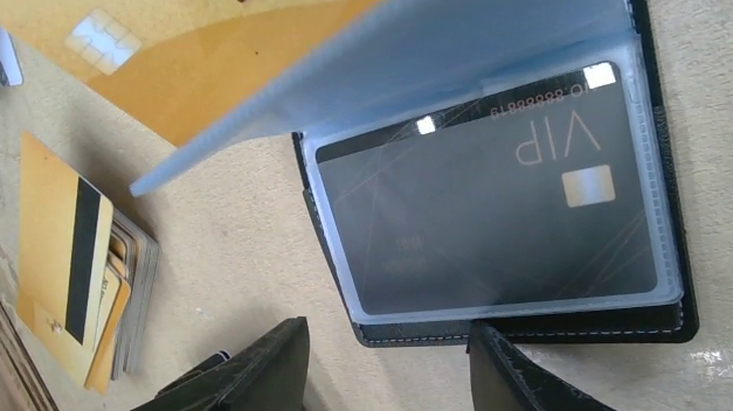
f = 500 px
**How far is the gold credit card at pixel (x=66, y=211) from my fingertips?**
0.145 metres

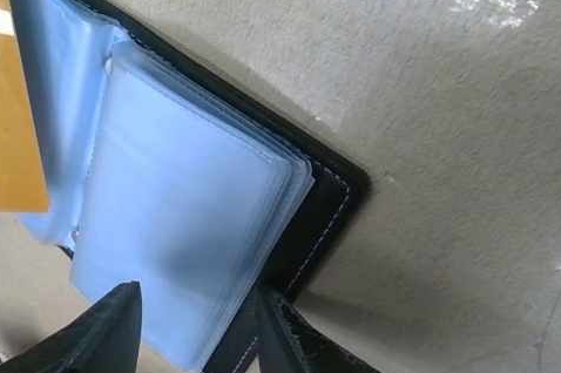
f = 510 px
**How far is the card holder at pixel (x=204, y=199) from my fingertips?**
0.031 metres

